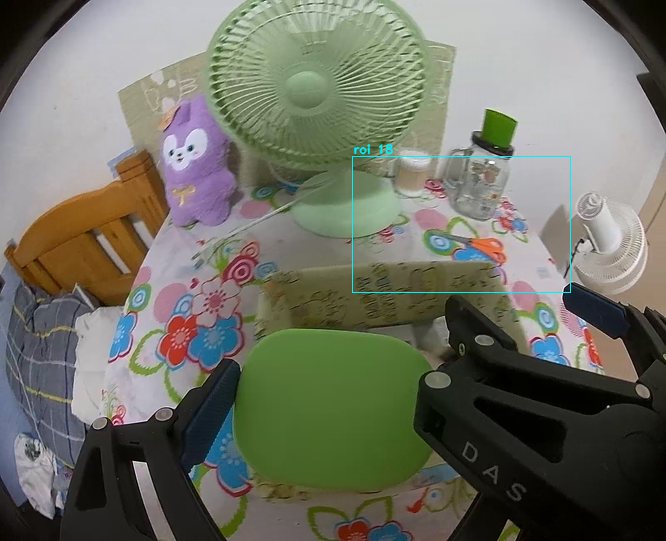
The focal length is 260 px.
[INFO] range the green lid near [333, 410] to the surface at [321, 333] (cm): 3.5
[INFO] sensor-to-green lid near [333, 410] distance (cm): 9.9
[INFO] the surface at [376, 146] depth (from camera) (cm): 23.3
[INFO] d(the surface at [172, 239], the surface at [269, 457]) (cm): 42.0
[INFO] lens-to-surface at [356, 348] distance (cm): 11.2
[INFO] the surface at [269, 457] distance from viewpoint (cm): 8.9
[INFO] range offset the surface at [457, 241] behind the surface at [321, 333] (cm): 23.3
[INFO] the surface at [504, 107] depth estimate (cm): 32.2
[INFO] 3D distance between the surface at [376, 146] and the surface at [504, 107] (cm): 37.3
